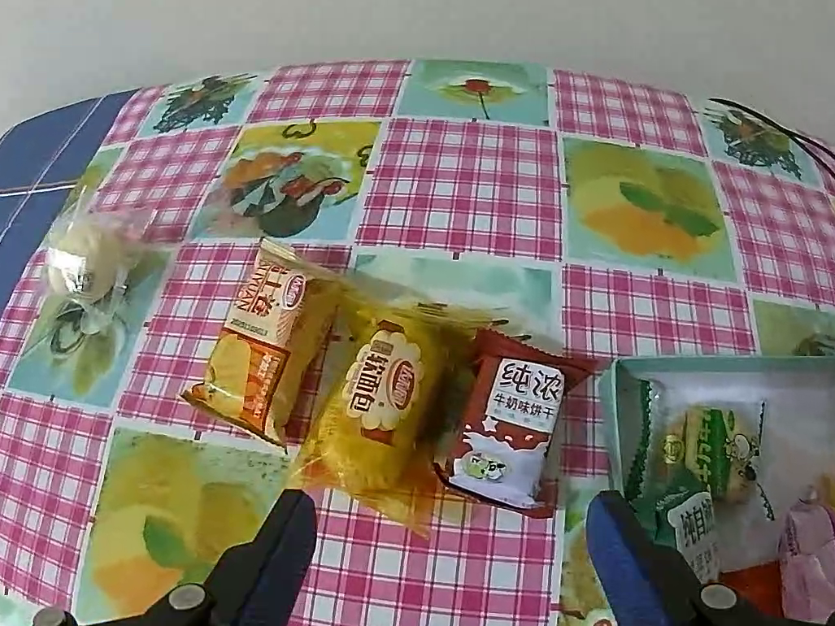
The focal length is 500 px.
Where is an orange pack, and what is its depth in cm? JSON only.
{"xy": [258, 351], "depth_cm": 22.3}
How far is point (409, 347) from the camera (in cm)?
20.7
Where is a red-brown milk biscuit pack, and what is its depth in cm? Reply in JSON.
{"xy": [516, 433], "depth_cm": 21.3}
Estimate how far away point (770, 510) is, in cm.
21.1
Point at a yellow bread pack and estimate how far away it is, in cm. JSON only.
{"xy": [382, 418], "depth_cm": 19.4}
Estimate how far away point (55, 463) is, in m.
0.228
